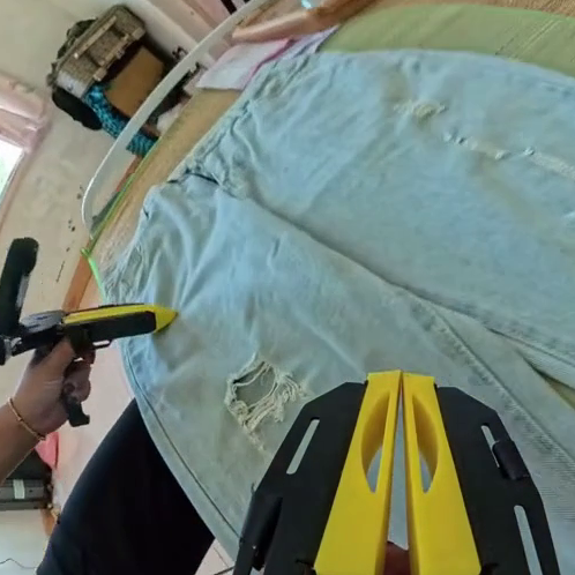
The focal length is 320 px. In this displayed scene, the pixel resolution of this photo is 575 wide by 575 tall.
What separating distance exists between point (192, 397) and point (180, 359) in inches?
1.88

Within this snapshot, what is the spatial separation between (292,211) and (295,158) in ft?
0.25

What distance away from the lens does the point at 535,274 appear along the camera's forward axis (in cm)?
15.9

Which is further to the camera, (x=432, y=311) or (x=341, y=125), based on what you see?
(x=341, y=125)

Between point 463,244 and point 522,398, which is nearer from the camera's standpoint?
point 522,398

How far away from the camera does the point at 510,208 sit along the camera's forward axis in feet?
0.61

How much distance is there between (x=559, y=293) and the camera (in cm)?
14.5

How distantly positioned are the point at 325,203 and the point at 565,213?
0.19 m

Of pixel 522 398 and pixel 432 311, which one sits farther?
pixel 432 311

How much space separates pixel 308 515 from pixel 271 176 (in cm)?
35.0

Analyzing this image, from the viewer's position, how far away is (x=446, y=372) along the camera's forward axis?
0.541ft

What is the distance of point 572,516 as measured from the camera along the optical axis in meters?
0.09

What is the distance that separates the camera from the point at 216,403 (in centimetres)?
27.8

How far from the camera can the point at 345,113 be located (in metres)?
0.34

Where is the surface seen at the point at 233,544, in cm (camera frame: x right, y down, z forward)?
(-6.1, 20.1, 21.5)

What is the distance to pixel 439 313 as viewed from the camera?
0.582 ft

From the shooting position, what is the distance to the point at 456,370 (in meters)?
0.16

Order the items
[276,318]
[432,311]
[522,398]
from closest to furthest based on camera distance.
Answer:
[522,398] < [432,311] < [276,318]

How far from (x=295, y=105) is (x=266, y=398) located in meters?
0.36

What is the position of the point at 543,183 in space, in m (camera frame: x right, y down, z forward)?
(0.168, -0.088, 0.180)

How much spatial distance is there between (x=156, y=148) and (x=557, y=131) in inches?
30.18

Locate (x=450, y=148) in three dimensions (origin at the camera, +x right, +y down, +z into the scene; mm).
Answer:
(122, -122, 239)

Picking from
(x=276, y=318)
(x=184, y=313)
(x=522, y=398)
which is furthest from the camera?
(x=184, y=313)
